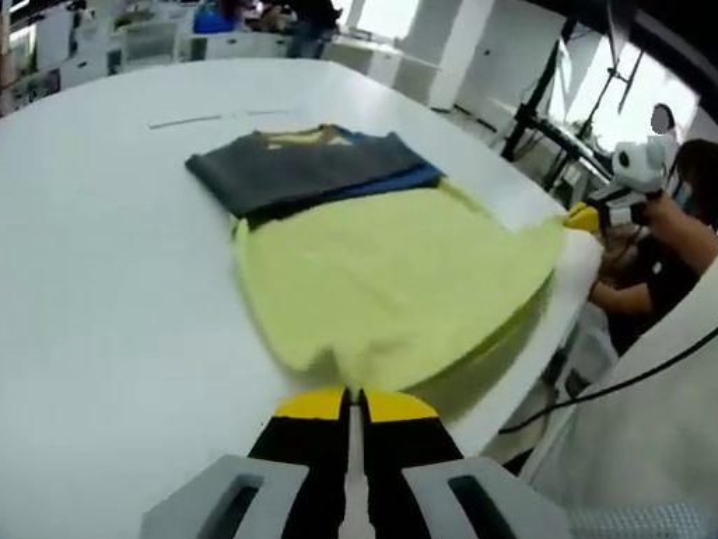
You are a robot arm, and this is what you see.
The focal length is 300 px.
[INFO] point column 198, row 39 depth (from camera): 148.3 centimetres
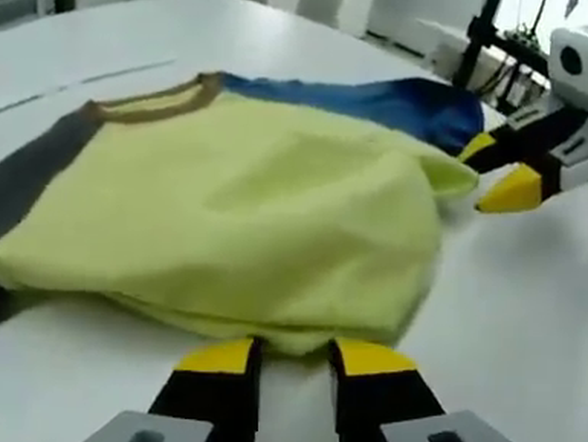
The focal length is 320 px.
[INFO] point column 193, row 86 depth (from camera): 28.8 centimetres
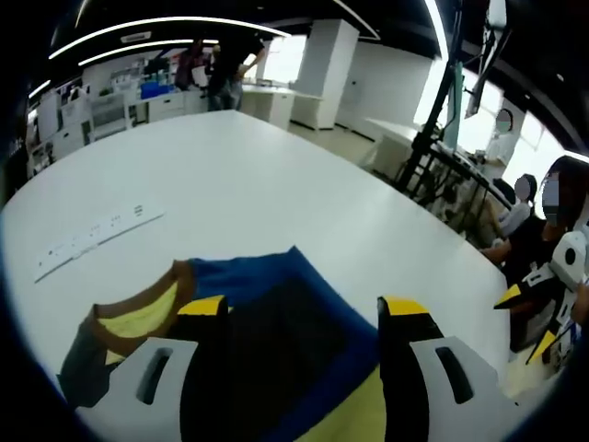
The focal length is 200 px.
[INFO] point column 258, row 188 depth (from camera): 30.6 centimetres
